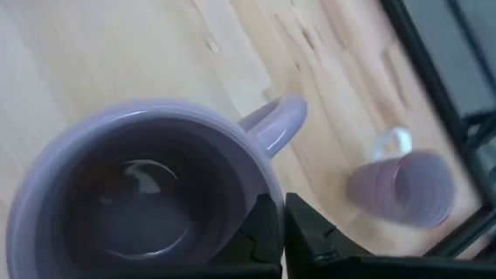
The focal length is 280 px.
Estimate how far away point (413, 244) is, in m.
0.415
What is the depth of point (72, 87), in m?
0.188
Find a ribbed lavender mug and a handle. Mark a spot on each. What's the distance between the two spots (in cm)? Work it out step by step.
Ribbed lavender mug: at (400, 186), depth ≈ 30.1 cm
Handle: at (398, 132), depth ≈ 33.5 cm
Gap in the image plane ≈ 6.3 cm
Depth gap = 33.5 − 30.1 = 3.4 cm
Total distance = √(gap in the image plane² + depth gap²) = √(6.3² + 3.4²) = 7.2 cm
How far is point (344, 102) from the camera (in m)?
0.410
